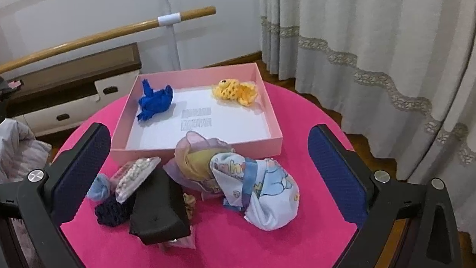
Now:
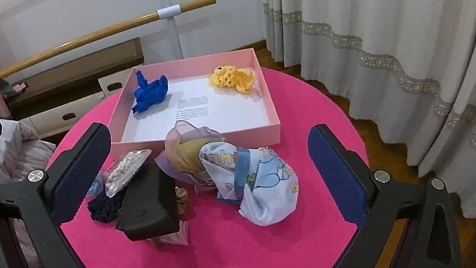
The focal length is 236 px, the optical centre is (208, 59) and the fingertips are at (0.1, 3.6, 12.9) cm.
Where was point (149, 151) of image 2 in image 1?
[158, 159]
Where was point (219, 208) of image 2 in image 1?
[224, 214]
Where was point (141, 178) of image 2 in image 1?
[149, 185]
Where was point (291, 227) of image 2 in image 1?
[292, 232]
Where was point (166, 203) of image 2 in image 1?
[177, 209]
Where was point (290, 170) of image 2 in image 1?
[292, 180]
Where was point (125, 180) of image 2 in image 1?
[135, 187]
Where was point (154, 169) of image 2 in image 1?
[163, 176]
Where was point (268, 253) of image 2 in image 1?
[270, 256]
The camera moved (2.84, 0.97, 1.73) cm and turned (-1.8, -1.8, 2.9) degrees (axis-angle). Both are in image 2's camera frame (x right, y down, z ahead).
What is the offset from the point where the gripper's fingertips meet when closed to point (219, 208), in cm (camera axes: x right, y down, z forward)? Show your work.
Match in image 1: (224, 214)
Lens distortion: too large to triangulate
Depth ≈ 27.5 cm
Right of the camera ≈ 1.6 cm
Down from the camera ≈ 20.3 cm
Offset = (right, down, depth) − fingertips = (1.6, 20.3, 27.5) − (0.1, 3.6, 12.9) = (1.5, 16.7, 14.6) cm
Between the fingers? no
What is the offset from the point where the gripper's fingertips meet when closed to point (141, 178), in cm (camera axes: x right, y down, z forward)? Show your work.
Match in image 1: (149, 185)
Lens distortion: too large to triangulate
Depth ≈ 29.4 cm
Right of the camera ≈ -9.5 cm
Down from the camera ≈ 17.0 cm
Offset = (right, down, depth) − fingertips = (-9.5, 17.0, 29.4) − (0.1, 3.6, 12.9) = (-9.6, 13.4, 16.5) cm
Between the fingers? no
